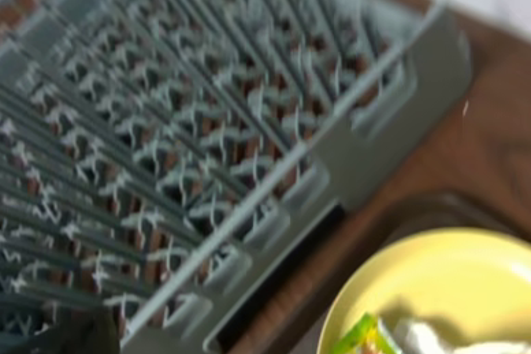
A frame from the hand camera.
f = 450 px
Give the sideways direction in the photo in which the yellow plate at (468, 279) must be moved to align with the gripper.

left

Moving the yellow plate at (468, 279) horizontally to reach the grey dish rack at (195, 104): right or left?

left

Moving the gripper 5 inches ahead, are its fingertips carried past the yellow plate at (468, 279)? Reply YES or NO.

NO

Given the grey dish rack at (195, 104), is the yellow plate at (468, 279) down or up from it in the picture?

down

